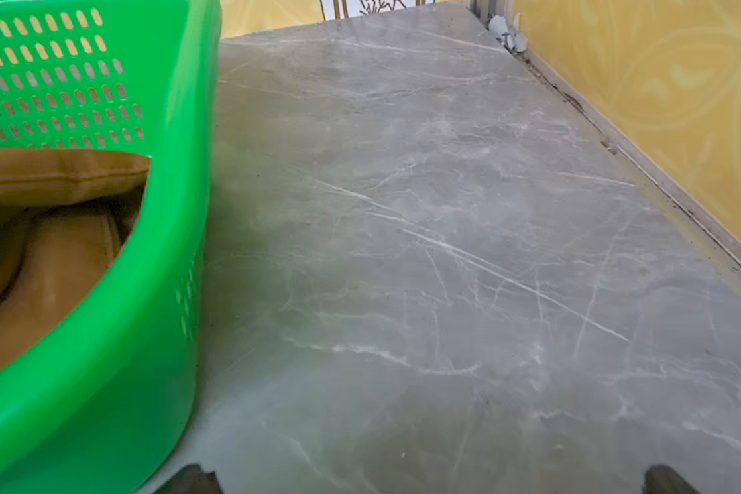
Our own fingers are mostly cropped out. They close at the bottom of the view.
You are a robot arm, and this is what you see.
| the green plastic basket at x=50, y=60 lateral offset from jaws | left: 21.5 cm |
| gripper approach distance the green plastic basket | 21.0 cm |
